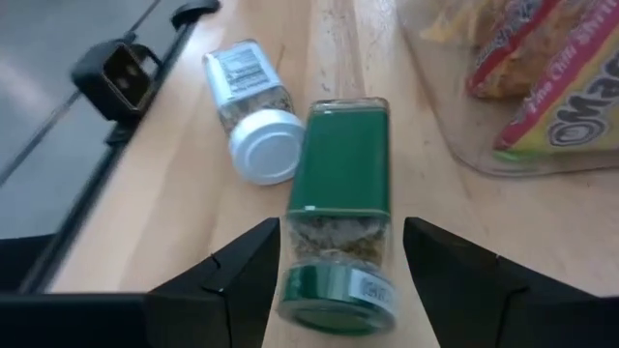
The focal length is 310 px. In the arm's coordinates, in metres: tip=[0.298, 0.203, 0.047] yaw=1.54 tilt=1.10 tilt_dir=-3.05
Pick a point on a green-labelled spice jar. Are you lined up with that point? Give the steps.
Green-labelled spice jar: pixel (340, 184)
Where the gripper would land if lowered vertically: (343, 235)
Offset right in the picture ≈ 0.000 m
Offset up in the picture ≈ 0.022 m
Picture right, in the arm's axes = (cos(yaw), sin(yaw)) = (cos(1.54), sin(1.54)) = (0.031, 1.000)
Picture up, in the arm's axes = (-sin(yaw), cos(yaw)) = (-1.000, 0.031)
Move = offset right × picture right + offset up × picture up = 0.000 × (0.031, 1.000) + 0.022 × (-1.000, 0.031) = (-0.022, 0.001) m
Goal = tip + move = (0.298, 0.203) + (-0.022, 0.001) = (0.276, 0.204) m
Distance to move = √((-0.022)² + 0.001²) = 0.022 m
Lined up (within 0.02 m)? 0.022 ≥ 0.02, so no
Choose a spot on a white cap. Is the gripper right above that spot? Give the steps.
White cap: pixel (266, 148)
Where the gripper would land if lowered vertically: (343, 235)
Offset right in the picture ≈ -0.040 m
Offset up in the picture ≈ 0.066 m
Picture right, in the arm's axes = (cos(yaw), sin(yaw)) = (cos(1.54), sin(1.54)) = (0.031, 1.000)
Picture up, in the arm's axes = (-sin(yaw), cos(yaw)) = (-1.000, 0.031)
Move = offset right × picture right + offset up × picture up = -0.040 × (0.031, 1.000) + 0.066 × (-1.000, 0.031) = (-0.067, -0.038) m
Goal = tip + move = (0.298, 0.203) + (-0.067, -0.038) = (0.231, 0.165) m
Distance to move = √((-0.067)² + (-0.038)²) = 0.077 m
Lined up (within 0.02 m)? 0.077 ≥ 0.02, so no
